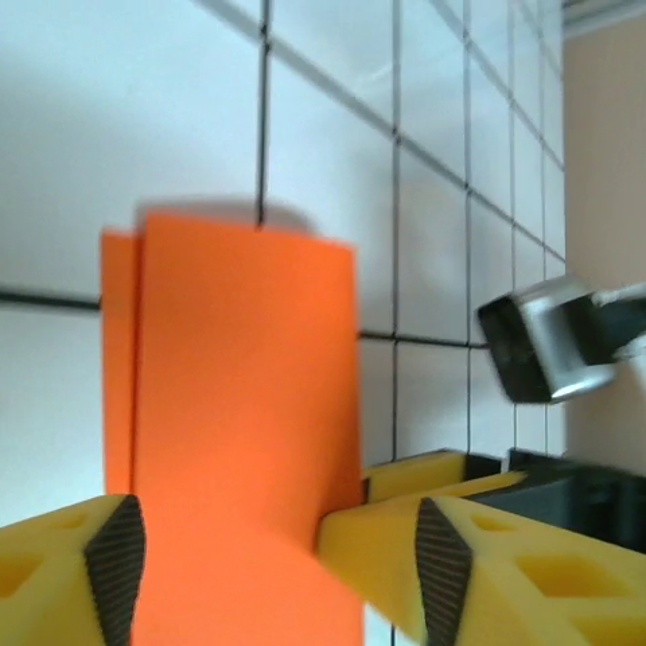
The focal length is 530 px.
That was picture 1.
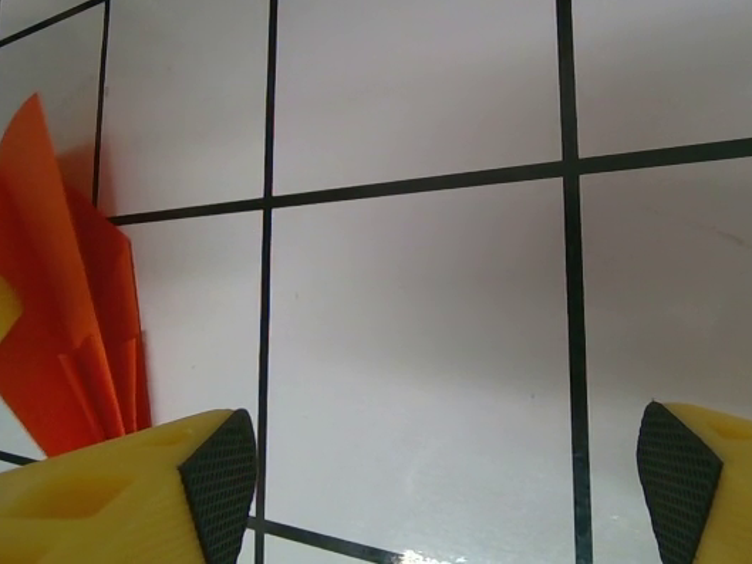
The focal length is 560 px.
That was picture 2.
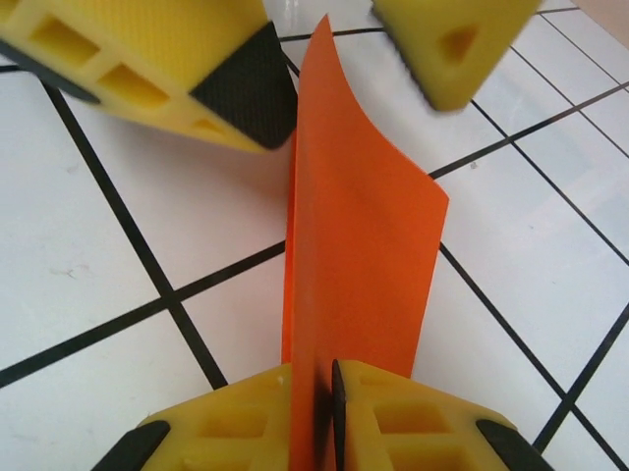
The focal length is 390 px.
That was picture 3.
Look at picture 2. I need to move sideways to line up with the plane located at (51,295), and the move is 0.155 m to the left.
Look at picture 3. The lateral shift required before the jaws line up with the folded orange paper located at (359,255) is 0.013 m to the right.
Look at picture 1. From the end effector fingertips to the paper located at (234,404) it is 0.061 m.
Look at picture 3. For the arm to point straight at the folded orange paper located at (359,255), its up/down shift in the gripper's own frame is 0.007 m up.
